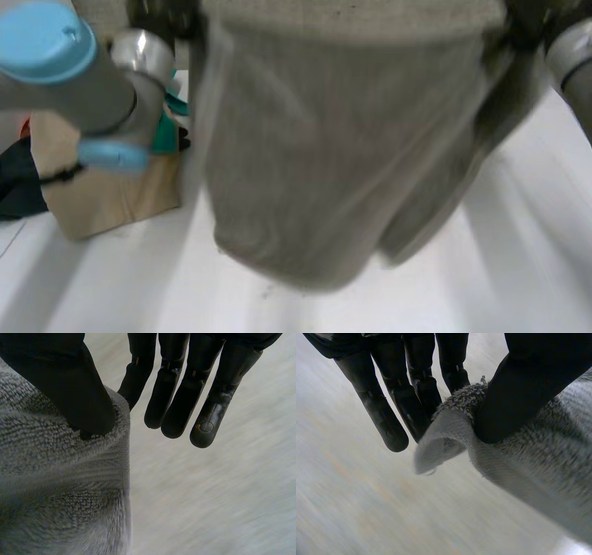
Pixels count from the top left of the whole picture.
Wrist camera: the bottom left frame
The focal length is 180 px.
Prompt: Depth estimate for point (277, 391), please. Give it in centimeters. Digits only.
Response: 52.5

Prompt: what is distance of point (287, 406) to the camera
Give it in centimeters. Digits only.
Response: 52.3

Prompt: Estimate the camera's range to point (250, 389). Give it in centimeters. Digits only.
Response: 53.1

Prompt: What distance is point (218, 539) from the camera at (centimeters)? Digits only.
Response: 53.7

Prompt: How far back from the lens is point (238, 513) (centimeters)? Digits only.
Response: 53.2

Prompt: What's the distance to point (107, 379) from the camera position (centimeters)? Digits only.
Response: 56.7

Prompt: Taking depth into account, what's the distance between point (277, 391) and point (250, 389) (centimeters)? Digits only.
Response: 7.6

